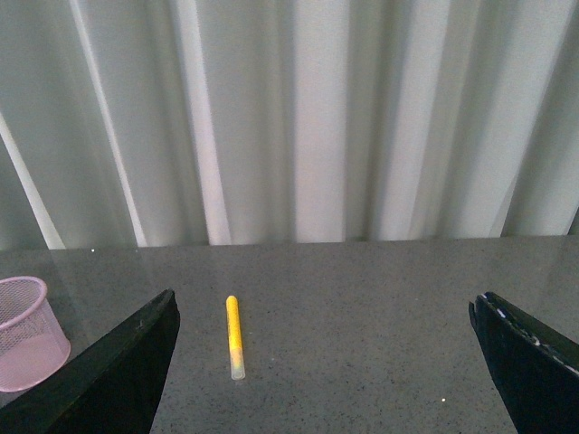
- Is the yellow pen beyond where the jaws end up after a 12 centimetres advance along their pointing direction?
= yep
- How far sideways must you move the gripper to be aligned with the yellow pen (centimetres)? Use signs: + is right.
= -8.2
